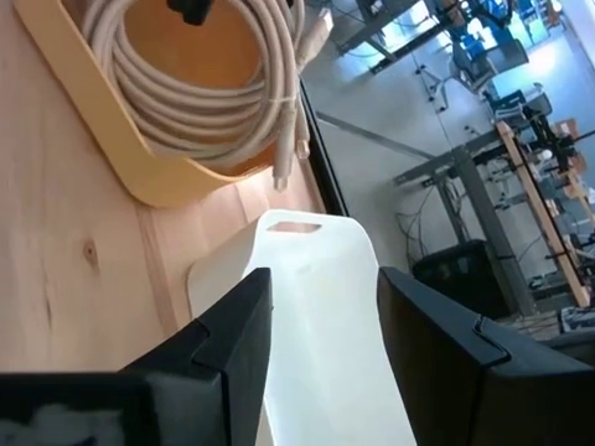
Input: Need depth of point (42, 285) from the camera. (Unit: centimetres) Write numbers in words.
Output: twenty-one centimetres
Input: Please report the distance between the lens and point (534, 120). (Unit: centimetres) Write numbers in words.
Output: two hundred seventy-four centimetres
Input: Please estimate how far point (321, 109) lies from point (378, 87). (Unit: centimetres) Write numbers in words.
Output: one hundred twenty-seven centimetres
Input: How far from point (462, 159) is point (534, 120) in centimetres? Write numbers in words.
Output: fifty-four centimetres
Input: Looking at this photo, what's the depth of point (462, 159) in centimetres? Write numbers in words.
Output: two hundred eighty-one centimetres
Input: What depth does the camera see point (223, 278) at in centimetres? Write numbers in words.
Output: twenty-five centimetres
